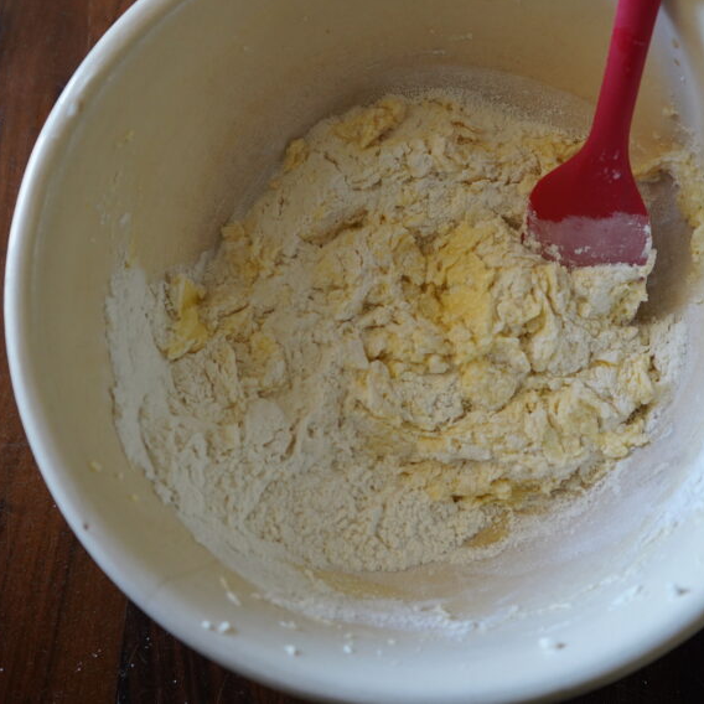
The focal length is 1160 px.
What distance separates the crumbly dough at (398,348) from the camera? Roughly is fine.

Approximately 38 cm.

Along the viewing direction, how far away is pixel (682,83)? Roughly is fine.

Its depth is about 36 cm.

What's the range from the camera to pixel (583,175)? Roughly is fine.

Pixel (583,175) sits about 36 cm away.

